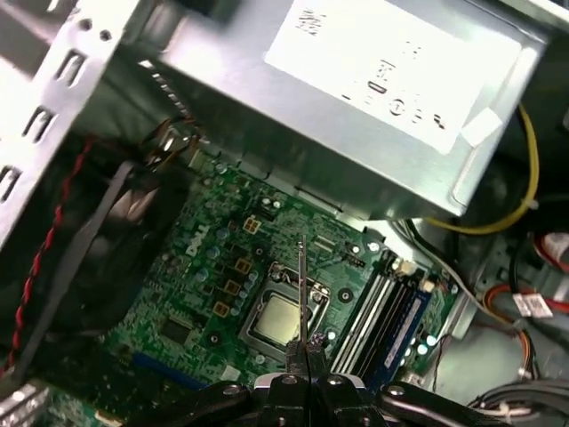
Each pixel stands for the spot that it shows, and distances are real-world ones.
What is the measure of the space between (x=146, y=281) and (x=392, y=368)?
0.631 feet

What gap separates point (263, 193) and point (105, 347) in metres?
0.16

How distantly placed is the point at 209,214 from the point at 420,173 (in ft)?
0.58

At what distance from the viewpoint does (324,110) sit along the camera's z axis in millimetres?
133

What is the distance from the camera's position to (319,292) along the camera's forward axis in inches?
10.62

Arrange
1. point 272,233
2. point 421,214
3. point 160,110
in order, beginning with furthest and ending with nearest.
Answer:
point 272,233
point 160,110
point 421,214

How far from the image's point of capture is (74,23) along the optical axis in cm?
11.7

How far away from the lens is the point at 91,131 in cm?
15.5

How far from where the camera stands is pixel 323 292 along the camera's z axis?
270 millimetres

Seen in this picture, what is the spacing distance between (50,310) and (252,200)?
0.17m

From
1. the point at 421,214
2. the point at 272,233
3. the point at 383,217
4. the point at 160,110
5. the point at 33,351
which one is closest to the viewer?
the point at 33,351

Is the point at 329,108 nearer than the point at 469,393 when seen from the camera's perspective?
Yes

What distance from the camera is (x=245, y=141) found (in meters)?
0.20

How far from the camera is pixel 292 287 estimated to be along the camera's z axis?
0.879 ft

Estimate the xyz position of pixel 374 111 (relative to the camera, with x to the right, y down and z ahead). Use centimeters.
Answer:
(3.5, -4.1, 13.4)

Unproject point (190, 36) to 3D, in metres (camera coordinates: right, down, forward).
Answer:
(-0.035, -0.069, 0.132)

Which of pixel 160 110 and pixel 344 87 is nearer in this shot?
pixel 344 87

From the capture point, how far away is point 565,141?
0.724 ft

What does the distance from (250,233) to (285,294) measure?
0.177ft

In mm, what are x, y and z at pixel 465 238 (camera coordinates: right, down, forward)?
(150, 17, 289)

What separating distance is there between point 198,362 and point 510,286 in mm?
224

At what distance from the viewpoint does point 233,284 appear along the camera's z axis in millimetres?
266

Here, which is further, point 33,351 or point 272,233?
point 272,233
